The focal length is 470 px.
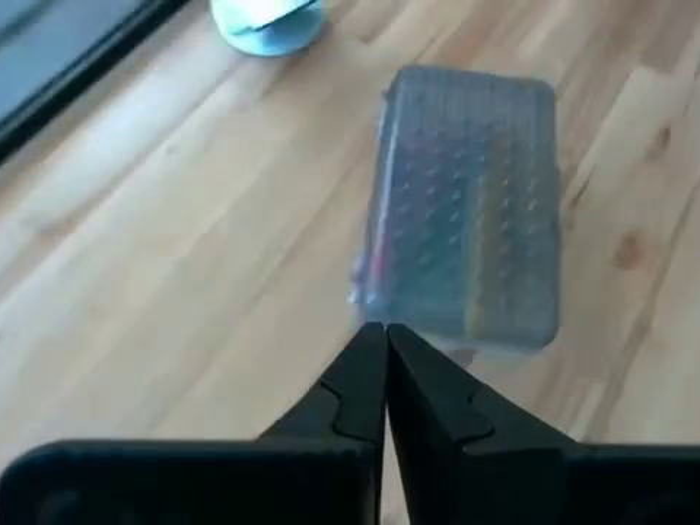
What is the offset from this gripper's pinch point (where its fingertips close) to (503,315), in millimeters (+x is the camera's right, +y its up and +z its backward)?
(83, -12, -174)

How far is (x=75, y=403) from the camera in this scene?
1.024ft

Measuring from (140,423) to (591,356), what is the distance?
0.32 m

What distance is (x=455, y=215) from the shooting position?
310mm

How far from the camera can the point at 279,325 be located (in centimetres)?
33.9

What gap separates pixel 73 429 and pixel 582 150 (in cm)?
44.9

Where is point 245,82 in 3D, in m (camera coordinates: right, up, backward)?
(-0.095, 0.164, -0.429)

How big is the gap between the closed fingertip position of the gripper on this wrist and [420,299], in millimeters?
180

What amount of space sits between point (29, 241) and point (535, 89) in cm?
40.3

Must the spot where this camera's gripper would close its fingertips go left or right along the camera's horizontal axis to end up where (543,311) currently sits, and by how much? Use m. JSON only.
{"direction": "right", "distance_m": 0.108}

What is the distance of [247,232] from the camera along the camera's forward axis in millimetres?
368

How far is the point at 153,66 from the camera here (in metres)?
0.43

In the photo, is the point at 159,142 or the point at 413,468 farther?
the point at 159,142

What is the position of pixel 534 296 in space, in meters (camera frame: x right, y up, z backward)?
(0.113, -0.021, -0.290)

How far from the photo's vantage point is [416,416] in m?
0.08

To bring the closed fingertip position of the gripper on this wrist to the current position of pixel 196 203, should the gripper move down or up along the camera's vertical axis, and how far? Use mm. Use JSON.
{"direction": "up", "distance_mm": 67}

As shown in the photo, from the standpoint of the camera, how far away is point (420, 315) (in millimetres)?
283

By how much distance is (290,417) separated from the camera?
0.208 feet

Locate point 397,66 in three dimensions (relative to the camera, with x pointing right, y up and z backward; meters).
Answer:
(0.045, 0.184, -0.444)

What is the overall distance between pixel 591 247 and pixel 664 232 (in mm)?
65

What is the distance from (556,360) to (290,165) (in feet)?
0.83

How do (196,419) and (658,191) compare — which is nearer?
(196,419)

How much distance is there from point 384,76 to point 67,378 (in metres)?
0.36

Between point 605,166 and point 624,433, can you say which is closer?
point 624,433

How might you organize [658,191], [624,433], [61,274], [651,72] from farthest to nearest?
1. [651,72]
2. [658,191]
3. [61,274]
4. [624,433]

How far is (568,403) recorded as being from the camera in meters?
0.32

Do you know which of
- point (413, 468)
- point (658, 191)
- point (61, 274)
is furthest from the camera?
point (658, 191)
